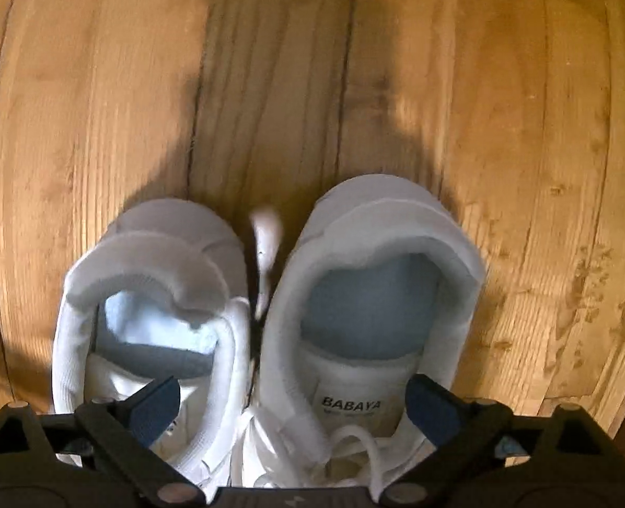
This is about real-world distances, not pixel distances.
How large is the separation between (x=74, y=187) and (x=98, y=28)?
88 mm

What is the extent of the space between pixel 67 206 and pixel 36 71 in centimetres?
8.1

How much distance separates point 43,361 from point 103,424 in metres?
0.17

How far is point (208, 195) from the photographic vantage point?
18.5cm

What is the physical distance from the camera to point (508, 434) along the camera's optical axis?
7.3 centimetres

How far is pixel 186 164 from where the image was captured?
0.592 feet

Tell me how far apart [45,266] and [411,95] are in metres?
0.22

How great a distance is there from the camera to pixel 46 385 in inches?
7.51

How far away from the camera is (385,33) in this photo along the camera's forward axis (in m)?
0.18

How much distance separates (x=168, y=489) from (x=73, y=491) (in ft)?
0.05

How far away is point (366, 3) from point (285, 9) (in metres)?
0.04

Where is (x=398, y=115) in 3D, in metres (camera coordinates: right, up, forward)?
(0.045, 0.071, 0.189)

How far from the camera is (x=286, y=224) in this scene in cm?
19.3

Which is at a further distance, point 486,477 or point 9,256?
point 9,256

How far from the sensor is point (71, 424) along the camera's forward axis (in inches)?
2.72

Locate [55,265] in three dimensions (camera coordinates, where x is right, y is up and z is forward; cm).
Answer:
(-13.9, -0.4, 17.9)

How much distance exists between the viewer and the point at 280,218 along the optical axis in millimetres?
192

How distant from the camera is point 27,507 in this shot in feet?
0.12

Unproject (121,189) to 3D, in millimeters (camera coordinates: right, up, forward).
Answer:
(-94, 34, 177)
